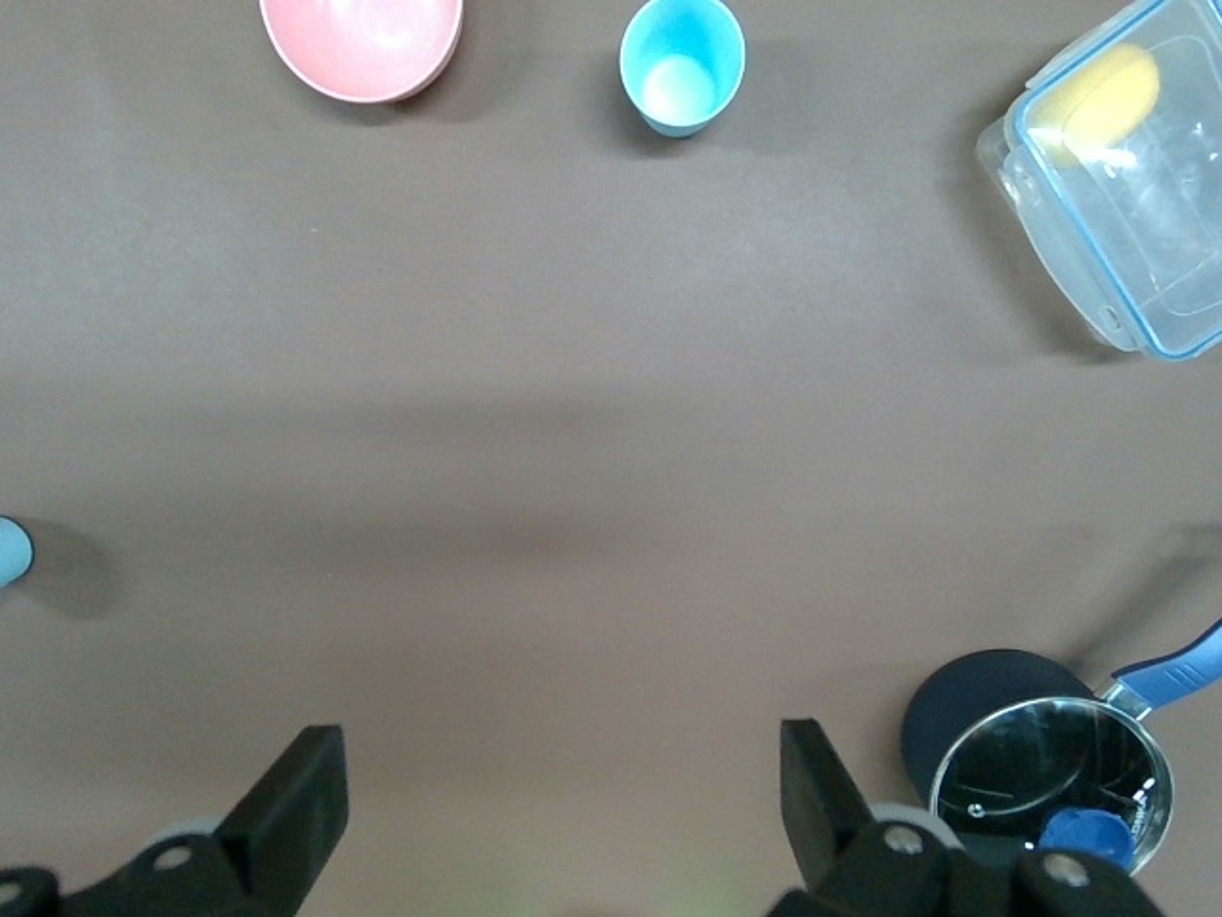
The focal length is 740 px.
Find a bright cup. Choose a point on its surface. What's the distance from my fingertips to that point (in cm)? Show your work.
Where the fingertips would meet: at (567, 730), depth ≈ 16.4 cm
Bright cup: at (684, 48), depth ≈ 51.0 cm
Ahead = object depth - fingertip depth = 51.0 - 16.4 = 34.6 cm
Right of the fingertips ≈ 5.8 cm
Down from the fingertips ≈ -34.6 cm
Distance = √(ahead² + right² + down²) = √(34.6² + 5.8² + (-34.6)²) = 49.3 cm
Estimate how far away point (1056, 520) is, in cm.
57.2
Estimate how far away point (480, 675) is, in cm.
63.0
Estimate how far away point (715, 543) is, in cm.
59.3
